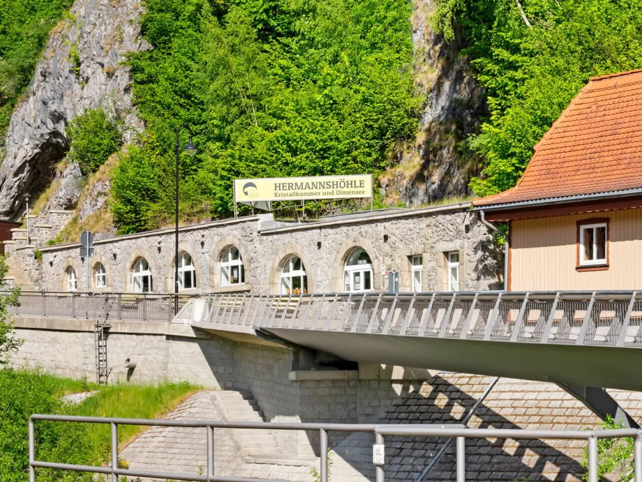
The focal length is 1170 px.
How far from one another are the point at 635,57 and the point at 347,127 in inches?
640

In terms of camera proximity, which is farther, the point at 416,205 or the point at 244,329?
the point at 416,205

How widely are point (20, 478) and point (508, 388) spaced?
1690cm

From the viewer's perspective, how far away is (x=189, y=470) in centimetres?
3129

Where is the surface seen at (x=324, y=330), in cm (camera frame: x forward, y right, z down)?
(2752, 8, 210)

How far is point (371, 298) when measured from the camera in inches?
1055

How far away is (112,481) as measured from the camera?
9566mm

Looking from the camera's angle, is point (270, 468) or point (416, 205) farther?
point (416, 205)

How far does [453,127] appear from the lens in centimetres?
4673

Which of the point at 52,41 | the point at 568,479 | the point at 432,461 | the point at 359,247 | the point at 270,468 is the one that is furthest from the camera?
the point at 52,41

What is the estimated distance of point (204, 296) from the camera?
39.1 m

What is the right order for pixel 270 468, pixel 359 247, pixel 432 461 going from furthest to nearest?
pixel 359 247 → pixel 270 468 → pixel 432 461

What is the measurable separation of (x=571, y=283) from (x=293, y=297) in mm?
7703

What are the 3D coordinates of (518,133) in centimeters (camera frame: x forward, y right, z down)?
(3510, 596, -324)

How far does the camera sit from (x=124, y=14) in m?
69.9

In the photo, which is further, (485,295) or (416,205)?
(416,205)

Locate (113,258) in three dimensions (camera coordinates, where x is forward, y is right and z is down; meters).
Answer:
(52.73, -9.26, 0.79)

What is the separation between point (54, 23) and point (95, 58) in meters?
9.67

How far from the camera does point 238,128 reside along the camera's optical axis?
57963 mm

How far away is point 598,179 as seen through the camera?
2761 centimetres

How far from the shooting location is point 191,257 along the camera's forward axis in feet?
153

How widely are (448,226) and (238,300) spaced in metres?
6.99

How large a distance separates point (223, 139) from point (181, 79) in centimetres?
566
